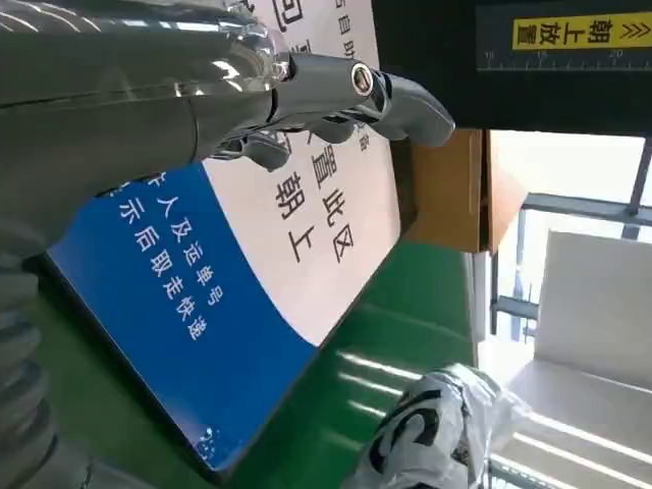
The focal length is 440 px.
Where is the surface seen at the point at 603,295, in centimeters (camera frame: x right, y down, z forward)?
(141.1, 26.2, 214.3)

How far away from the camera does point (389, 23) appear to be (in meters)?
0.36

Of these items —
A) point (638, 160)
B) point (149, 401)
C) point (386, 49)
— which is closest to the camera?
point (149, 401)

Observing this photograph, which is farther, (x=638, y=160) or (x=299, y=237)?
(x=638, y=160)

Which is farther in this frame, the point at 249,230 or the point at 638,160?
the point at 638,160

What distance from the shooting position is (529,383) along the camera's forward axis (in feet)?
8.04

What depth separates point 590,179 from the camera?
2.13m

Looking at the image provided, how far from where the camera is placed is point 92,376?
236 millimetres

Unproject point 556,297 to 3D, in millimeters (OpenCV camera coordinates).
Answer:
(1237, 287, 2277)

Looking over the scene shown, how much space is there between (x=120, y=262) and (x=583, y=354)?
2707mm

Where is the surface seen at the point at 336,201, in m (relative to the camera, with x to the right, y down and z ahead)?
(0.010, -0.037, 0.378)

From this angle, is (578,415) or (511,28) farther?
(578,415)

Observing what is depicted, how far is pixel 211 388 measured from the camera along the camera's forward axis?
28.8 centimetres

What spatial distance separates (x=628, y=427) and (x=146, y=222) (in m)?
2.71

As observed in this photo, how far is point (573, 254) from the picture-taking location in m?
2.12

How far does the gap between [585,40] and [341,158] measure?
0.642ft

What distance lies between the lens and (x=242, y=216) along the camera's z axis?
28.8 centimetres

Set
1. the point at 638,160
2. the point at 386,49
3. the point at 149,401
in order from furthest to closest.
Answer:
the point at 638,160 > the point at 386,49 > the point at 149,401

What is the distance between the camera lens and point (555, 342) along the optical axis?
242.1cm

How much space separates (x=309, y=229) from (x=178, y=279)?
4.90 inches

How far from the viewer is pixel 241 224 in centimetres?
28.9

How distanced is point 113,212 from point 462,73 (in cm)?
28.1

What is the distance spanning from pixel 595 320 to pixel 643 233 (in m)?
0.50
